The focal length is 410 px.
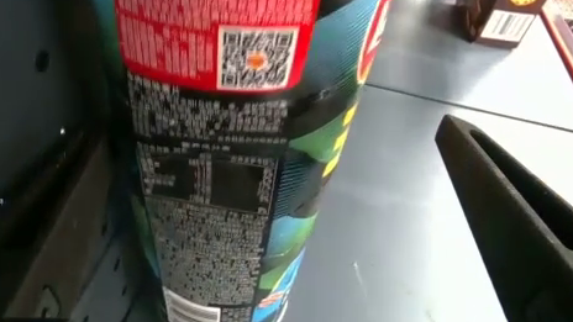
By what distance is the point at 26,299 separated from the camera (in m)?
0.07

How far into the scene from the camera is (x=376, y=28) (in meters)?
0.08

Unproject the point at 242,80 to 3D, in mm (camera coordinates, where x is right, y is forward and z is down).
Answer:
(-9, 77, -15)

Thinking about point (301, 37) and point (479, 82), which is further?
point (479, 82)

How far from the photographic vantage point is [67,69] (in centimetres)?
8.9

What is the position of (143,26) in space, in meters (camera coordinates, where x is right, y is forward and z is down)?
(-0.026, 0.070, -0.024)

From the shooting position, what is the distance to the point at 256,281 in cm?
14.0

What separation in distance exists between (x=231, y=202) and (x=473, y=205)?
6.2 cm

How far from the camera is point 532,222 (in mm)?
87

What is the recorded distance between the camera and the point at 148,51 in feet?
0.24

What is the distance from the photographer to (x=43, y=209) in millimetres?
82

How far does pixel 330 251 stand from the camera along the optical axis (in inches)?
8.64

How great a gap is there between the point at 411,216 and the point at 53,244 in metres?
0.21

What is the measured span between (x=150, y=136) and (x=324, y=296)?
14.1 centimetres

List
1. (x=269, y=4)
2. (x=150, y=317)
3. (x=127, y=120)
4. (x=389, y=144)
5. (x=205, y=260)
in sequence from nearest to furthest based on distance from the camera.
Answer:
(x=269, y=4)
(x=127, y=120)
(x=205, y=260)
(x=150, y=317)
(x=389, y=144)

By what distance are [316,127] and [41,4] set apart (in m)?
0.06

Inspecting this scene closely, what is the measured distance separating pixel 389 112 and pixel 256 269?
0.686ft

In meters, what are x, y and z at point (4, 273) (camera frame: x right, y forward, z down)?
(-0.049, 0.065, 0.019)

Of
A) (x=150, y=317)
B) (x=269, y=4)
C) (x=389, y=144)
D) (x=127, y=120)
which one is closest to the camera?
(x=269, y=4)

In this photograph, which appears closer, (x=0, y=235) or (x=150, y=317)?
(x=0, y=235)

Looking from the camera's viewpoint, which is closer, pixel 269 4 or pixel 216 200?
pixel 269 4

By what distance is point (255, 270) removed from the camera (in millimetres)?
134

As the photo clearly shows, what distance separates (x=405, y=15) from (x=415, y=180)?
227 mm
